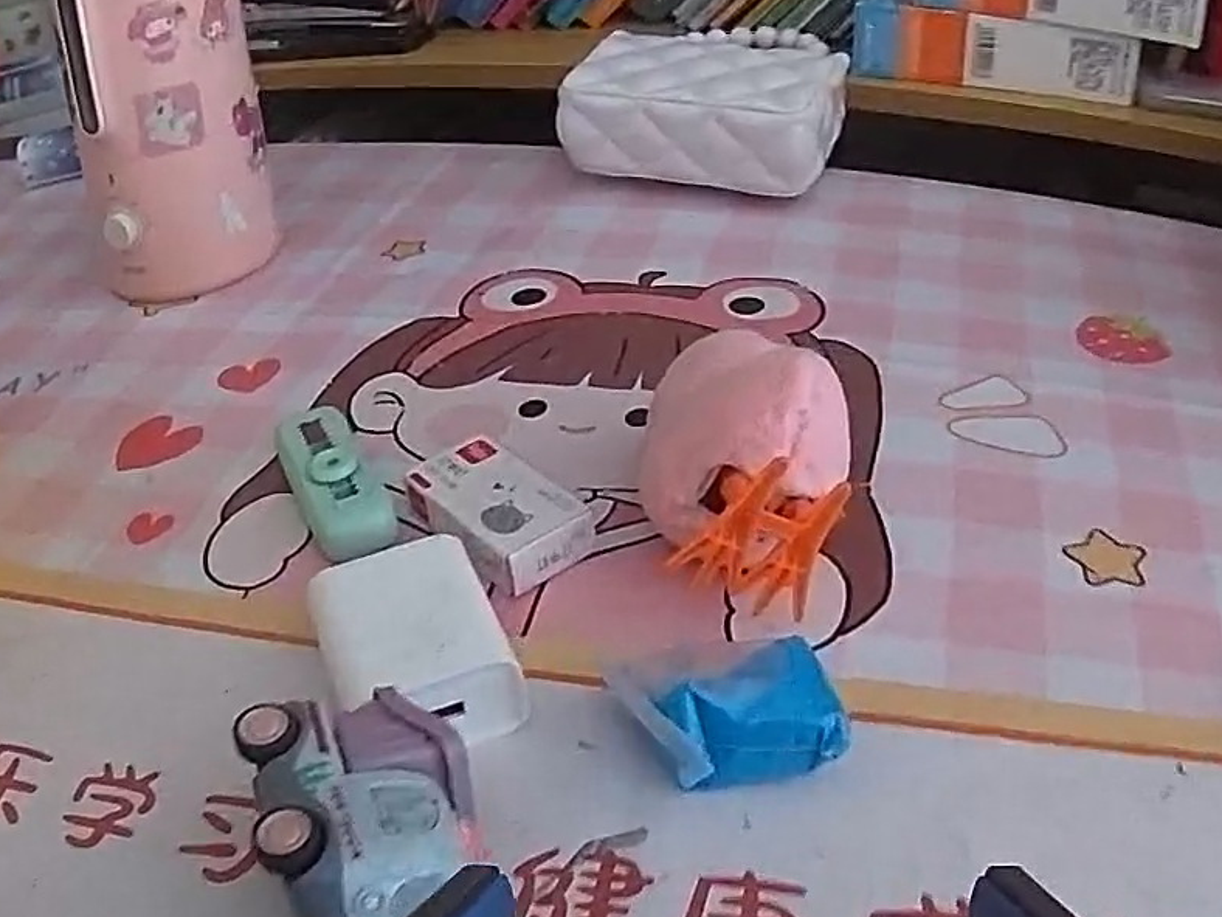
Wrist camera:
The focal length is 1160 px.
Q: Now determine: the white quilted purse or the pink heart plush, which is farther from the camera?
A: the white quilted purse
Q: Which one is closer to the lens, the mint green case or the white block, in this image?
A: the white block
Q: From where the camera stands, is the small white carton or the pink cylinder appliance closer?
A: the small white carton
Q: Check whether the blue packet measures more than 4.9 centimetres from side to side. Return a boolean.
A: false
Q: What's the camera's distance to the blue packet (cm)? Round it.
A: 26 centimetres
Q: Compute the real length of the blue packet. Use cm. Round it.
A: 4 centimetres
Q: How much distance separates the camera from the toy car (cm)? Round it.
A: 22 centimetres
